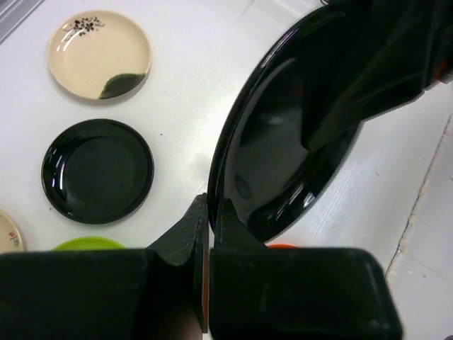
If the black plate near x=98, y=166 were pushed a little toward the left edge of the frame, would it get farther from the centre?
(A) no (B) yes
B
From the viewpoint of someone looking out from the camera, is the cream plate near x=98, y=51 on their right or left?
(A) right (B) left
B
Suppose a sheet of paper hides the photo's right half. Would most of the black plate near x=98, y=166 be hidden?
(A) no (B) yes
A
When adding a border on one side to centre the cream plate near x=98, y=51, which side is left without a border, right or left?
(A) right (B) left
A
